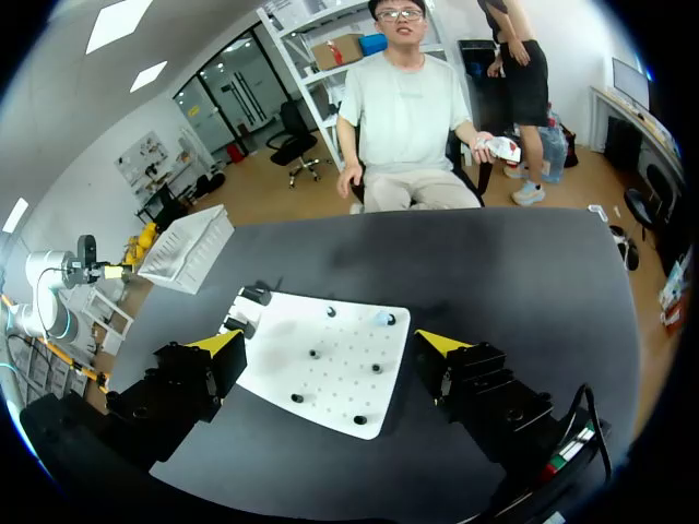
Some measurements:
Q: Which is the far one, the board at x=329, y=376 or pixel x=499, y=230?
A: It would be pixel x=499, y=230.
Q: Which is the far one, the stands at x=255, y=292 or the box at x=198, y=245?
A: It would be the box.
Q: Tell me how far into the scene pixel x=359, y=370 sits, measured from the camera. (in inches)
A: About 9.3 in.
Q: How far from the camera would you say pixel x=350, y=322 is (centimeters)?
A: 28.1 cm, roughly.
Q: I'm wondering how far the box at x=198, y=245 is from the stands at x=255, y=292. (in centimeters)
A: About 24.4 cm apart.
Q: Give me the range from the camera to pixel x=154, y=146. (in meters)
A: I'd estimate 2.997 m.
